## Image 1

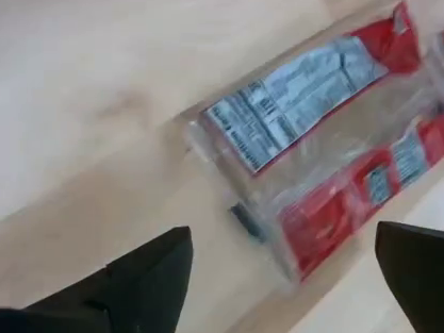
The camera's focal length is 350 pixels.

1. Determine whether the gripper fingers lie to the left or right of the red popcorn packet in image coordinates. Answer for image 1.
Left.
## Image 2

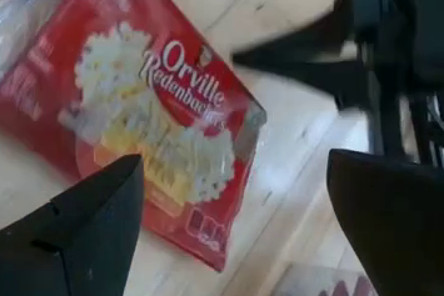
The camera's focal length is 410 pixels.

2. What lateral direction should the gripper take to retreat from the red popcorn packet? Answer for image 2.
Right.
